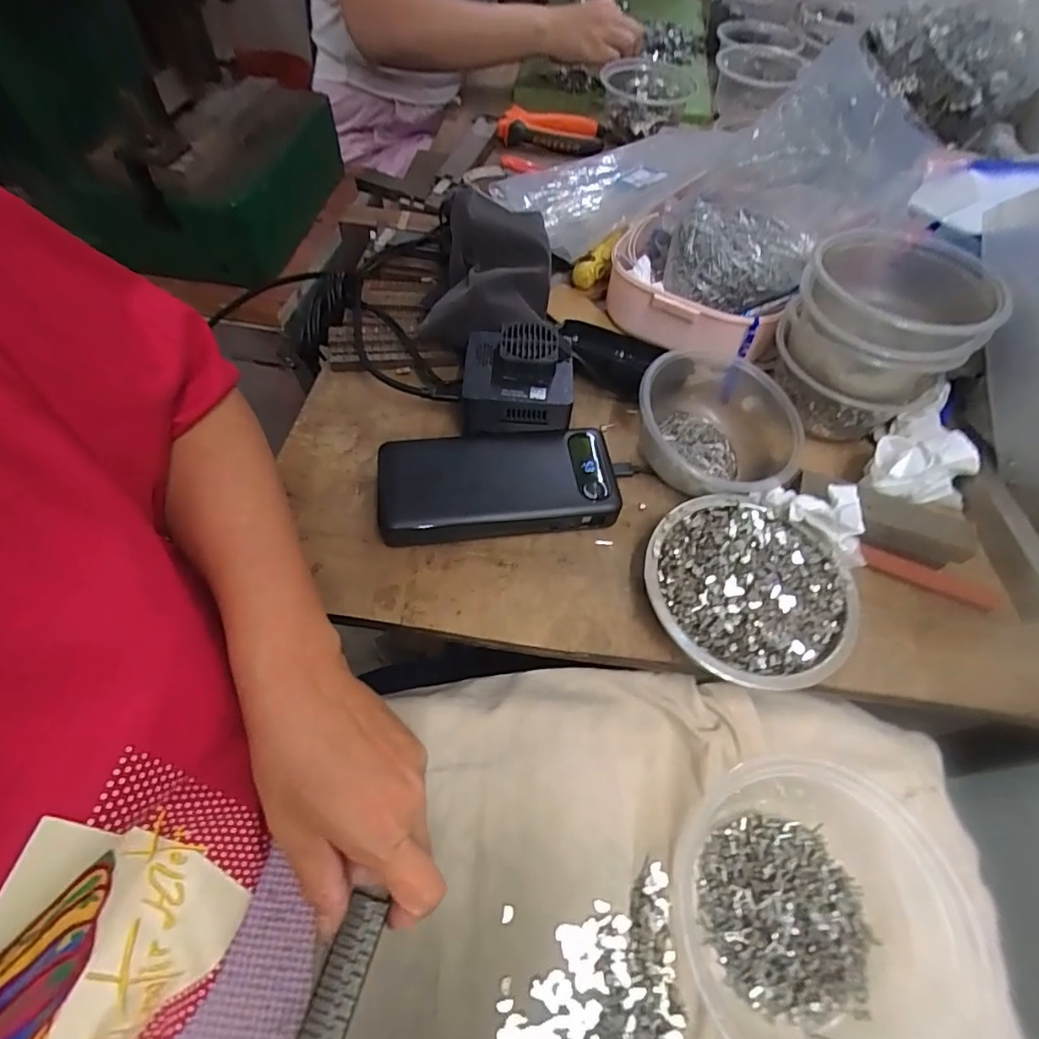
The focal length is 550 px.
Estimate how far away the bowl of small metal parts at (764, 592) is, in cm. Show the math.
Edges: (645, 590), (857, 591)
True size ≈ 13.1 cm
Size in pixels = √((857 - 645)² + (591 - 590)²) = 212 px
Distance = focal length × true size / size in pixels = 550 × 13.1 / 212 = 34.0 cm
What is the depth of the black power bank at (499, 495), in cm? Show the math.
Edges: (377, 495), (616, 478)
True size ≈ 16.3 cm
Size in pixels = √((616 - 377)² + (495 - 478)²) = 240 px
Distance = focal length × true size / size in pixels = 550 × 16.3 / 240 = 37.4 cm
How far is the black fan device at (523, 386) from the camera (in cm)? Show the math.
Edges: (516, 323), (516, 435)
True size ≈ 8.0 cm
Size in pixels = 435 - 323 = 112 px
Distance = focal length × true size / size in pixels = 550 × 8.0 / 112 = 39.3 cm
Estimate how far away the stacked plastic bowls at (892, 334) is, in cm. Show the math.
Edges: (804, 428), (995, 276)
True size ≈ 16.8 cm
Size in pixels = √((995 - 804)² + (428 - 276)²) = 244 px
Distance = focal length × true size / size in pixels = 550 × 16.8 / 244 = 37.9 cm
